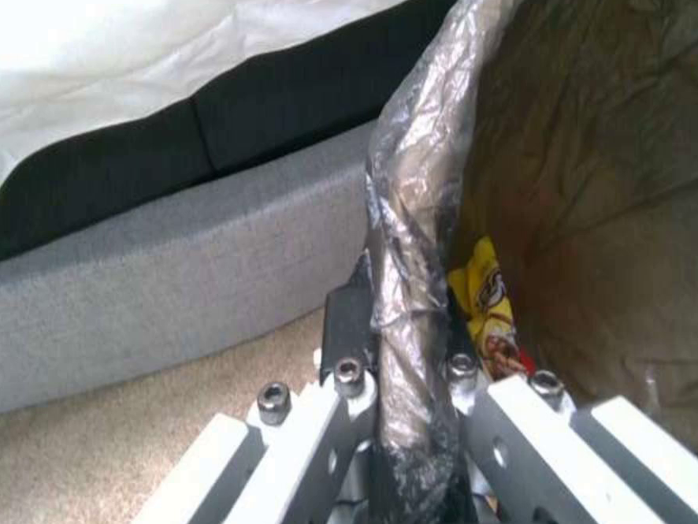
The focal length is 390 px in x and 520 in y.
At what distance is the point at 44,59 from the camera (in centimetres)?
22.7

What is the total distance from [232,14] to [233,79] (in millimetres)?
79

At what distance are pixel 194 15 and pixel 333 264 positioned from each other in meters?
0.292

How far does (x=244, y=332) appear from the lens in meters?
0.524

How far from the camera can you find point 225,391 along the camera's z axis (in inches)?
20.15

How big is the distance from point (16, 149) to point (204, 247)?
0.169 m

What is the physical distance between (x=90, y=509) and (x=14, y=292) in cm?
20.5

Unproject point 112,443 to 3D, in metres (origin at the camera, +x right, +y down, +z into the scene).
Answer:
(-0.292, 0.168, 0.469)

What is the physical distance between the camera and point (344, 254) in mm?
509

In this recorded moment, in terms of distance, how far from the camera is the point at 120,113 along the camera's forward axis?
286 millimetres

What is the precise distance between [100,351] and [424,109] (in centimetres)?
47.5

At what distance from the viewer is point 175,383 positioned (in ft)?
1.674

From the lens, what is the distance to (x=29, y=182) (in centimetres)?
32.5

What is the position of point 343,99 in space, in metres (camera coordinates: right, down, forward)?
(-0.006, -0.133, 0.422)

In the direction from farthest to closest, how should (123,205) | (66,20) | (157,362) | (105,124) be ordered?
(157,362) > (123,205) > (105,124) > (66,20)

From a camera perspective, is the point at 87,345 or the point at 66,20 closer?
the point at 66,20

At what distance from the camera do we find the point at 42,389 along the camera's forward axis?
45.9cm

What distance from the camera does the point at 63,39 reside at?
22.5 centimetres

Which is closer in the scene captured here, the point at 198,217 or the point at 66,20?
the point at 66,20

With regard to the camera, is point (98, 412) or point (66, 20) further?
point (98, 412)

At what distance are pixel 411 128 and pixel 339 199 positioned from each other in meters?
0.340

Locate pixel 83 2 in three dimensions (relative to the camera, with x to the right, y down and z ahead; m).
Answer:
(-0.152, -0.111, 0.219)

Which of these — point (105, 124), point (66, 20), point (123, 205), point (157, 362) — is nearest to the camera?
point (66, 20)
